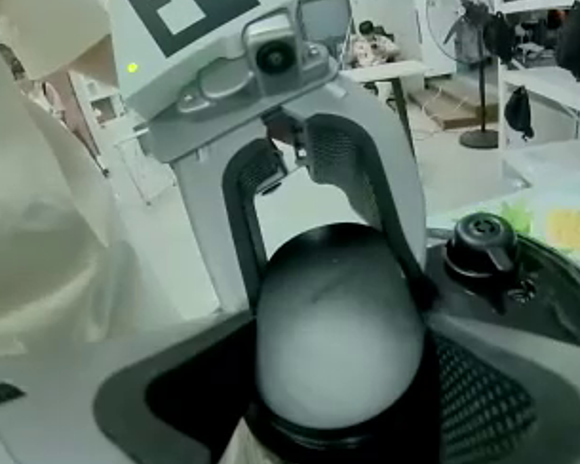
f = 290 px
What distance is the surface at (x=172, y=191) from the camera at? Measure in m. Answer in JSON.
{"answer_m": 3.01}

What distance is the surface at (x=362, y=2) from the camera at? Measure in m. Answer in JSON.
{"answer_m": 3.17}

What distance is the surface at (x=436, y=18) from the camera at? Measure in m. Answer in JSON.
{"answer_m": 2.89}

What distance is the surface at (x=331, y=179) from the camera at? Measure in m. Answer in JSON.
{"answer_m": 0.19}

What distance is the surface at (x=491, y=154) from the camera at? Measure in m. Answer in JSON.
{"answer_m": 1.72}

What distance is the surface at (x=354, y=419) from the camera at? Measure in m. Answer in JSON.
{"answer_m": 0.07}

Tell me if the surface at (x=561, y=80) is beyond 0.4 m from the camera. Answer in JSON.
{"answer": true}

